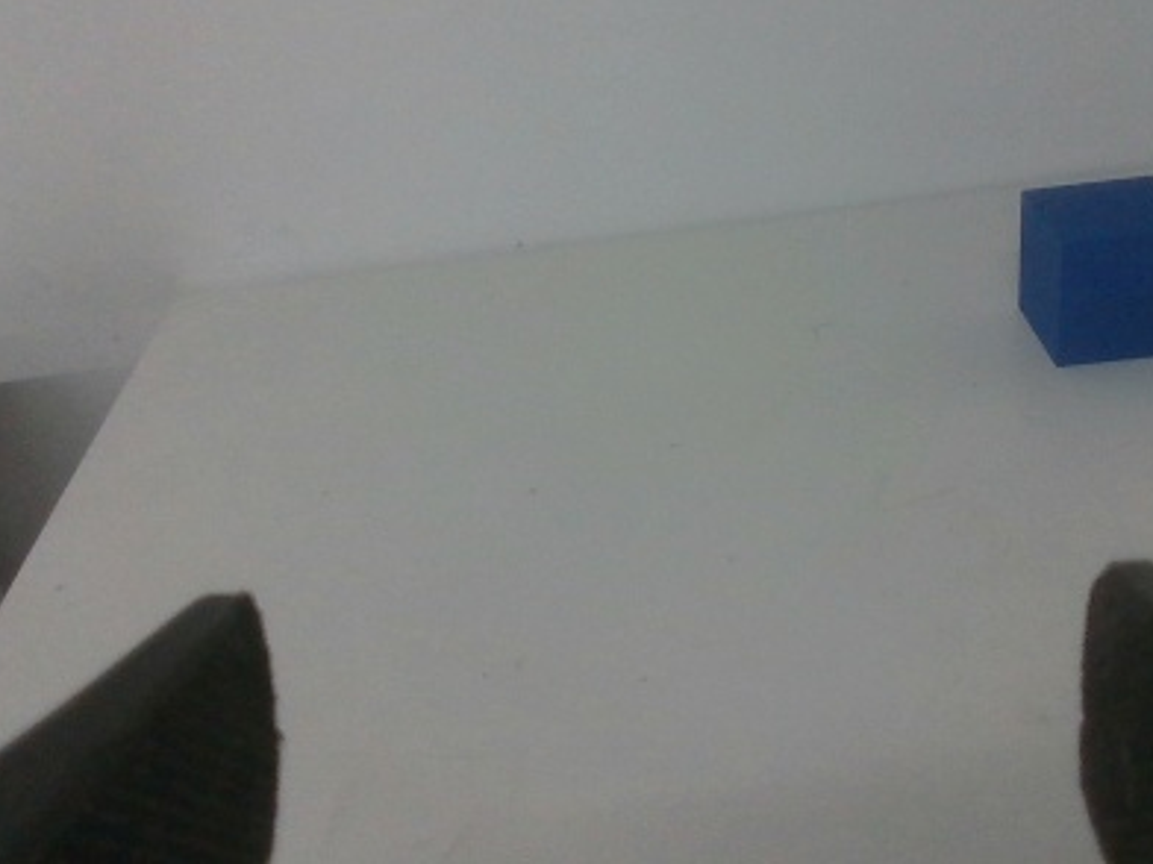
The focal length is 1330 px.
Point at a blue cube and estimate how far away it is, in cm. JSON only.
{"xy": [1113, 236], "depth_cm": 47.1}
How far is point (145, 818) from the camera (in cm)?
9.2
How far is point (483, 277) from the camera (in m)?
0.643
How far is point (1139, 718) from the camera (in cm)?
10.6
